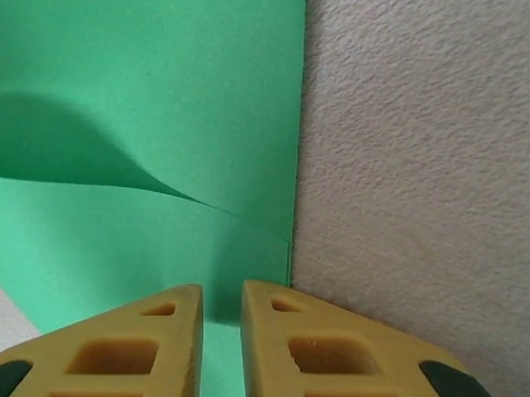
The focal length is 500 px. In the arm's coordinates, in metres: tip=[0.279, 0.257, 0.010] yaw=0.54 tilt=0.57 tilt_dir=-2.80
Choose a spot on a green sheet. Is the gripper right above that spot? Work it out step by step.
Green sheet: pixel (83, 50)
Spot straight below the gripper: (229, 301)
Offset right in the picture ≈ -0.031 m
Offset up in the picture ≈ 0.045 m
Picture right, in the arm's axes = (cos(yaw), sin(yaw)) = (cos(0.54), sin(0.54)) = (0.858, 0.514)
Picture up, in the arm's axes = (-sin(yaw), cos(yaw)) = (-0.514, 0.858)
Move = offset right * picture right + offset up * picture up = -0.031 * (0.858, 0.514) + 0.045 * (-0.514, 0.858) = (-0.050, 0.023) m
Target = tip + move = (0.279, 0.257) + (-0.050, 0.023) = (0.229, 0.280) m
Length of the move = sqrt((-0.050)^2 + 0.023^2) = 0.055 m
Lined up (within 0.02 m)? 0.055 >= 0.02, so no
